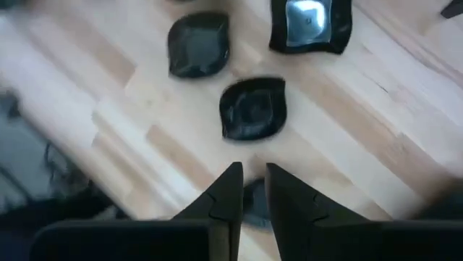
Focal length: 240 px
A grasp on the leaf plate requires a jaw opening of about 0.089 meters.
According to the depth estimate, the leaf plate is 0.310 meters from the camera.
